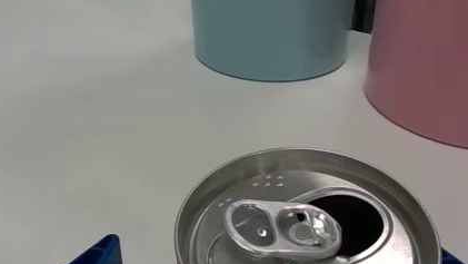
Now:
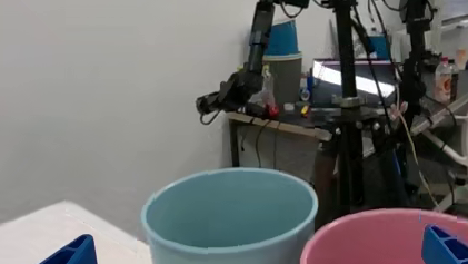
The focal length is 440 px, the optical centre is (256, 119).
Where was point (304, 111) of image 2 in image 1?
out of view
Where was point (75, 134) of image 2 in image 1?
out of view
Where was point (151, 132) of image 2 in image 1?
out of view
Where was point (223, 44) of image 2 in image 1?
out of view
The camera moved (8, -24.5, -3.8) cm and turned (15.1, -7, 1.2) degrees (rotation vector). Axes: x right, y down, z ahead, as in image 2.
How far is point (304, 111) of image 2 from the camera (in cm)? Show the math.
In image 1: out of view, so can't triangulate
Depth ~ 190.4 cm
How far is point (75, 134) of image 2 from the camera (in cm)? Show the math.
In image 1: out of view, so can't triangulate
Depth ~ 145.6 cm
